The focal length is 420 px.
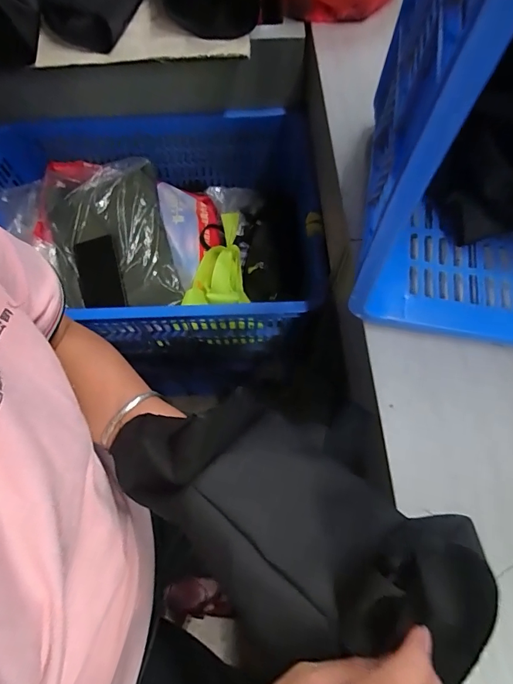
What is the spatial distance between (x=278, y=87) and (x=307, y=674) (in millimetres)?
760

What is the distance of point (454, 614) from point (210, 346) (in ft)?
1.884

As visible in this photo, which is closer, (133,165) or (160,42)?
(160,42)

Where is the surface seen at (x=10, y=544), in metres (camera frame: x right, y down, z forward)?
(-0.130, 0.105, 0.229)

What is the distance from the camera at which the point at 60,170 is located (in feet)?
2.588

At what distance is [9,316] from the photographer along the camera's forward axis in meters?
0.252

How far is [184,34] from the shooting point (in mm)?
589

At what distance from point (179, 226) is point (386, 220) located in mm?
585

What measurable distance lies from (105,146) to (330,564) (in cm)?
78.5

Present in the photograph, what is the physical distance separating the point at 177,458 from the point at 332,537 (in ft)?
0.380

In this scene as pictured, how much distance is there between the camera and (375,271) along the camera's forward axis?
0.391 m

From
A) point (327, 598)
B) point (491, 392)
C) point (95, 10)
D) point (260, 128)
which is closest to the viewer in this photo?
point (327, 598)

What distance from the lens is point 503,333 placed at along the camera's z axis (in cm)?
45.0

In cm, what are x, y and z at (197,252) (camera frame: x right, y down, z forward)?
(-12.1, -18.4, 83.6)

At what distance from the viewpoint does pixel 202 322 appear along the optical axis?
27.77 inches

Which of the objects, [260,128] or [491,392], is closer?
[491,392]

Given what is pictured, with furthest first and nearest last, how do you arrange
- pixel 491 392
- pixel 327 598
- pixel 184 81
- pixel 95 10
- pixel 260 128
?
pixel 260 128 → pixel 184 81 → pixel 95 10 → pixel 491 392 → pixel 327 598

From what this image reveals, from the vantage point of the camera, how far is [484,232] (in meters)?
0.463

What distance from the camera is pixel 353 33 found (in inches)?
23.62

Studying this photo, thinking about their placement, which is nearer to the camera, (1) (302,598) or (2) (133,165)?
(1) (302,598)

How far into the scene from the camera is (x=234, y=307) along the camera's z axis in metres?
0.623

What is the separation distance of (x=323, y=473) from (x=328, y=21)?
678mm

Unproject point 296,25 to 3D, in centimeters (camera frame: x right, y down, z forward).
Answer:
(6.3, -49.9, 61.6)
